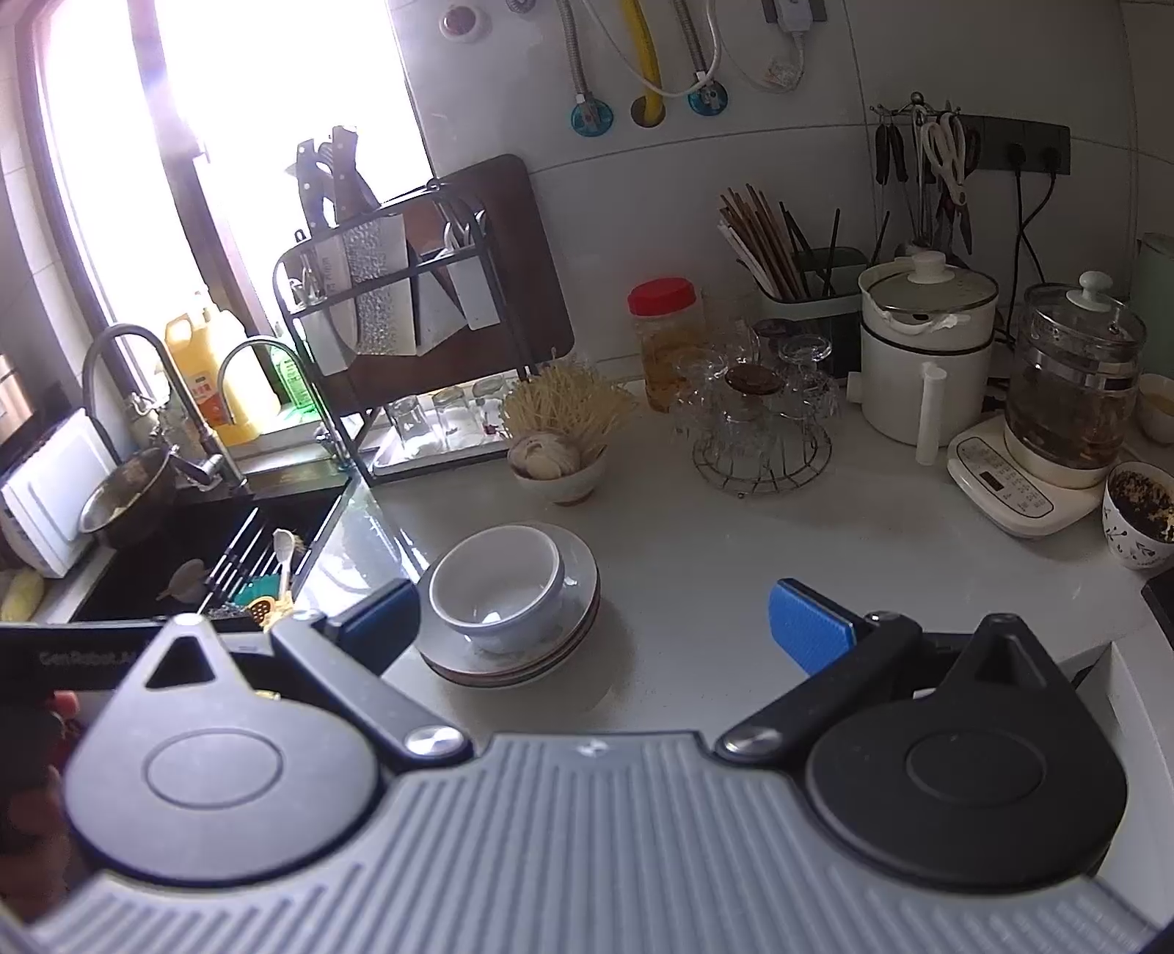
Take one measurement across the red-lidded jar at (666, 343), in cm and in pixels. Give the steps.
Physical size ≈ 9.0 cm
Endpoints: (640, 349), (705, 336)
Size in pixels = √((705 − 640)² + (349 − 336)²) = 66 px
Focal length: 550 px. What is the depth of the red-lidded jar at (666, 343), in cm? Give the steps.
Distance = focal length × physical size / size in pixels = 550 × 9.0 / 66 = 75.0 cm
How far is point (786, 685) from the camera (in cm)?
39.1
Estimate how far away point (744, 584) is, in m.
0.490
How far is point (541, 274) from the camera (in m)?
0.708
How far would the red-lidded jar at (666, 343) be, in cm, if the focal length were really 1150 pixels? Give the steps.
Distance = focal length × physical size / size in pixels = 1150 × 9.0 / 66 = 156.8 cm
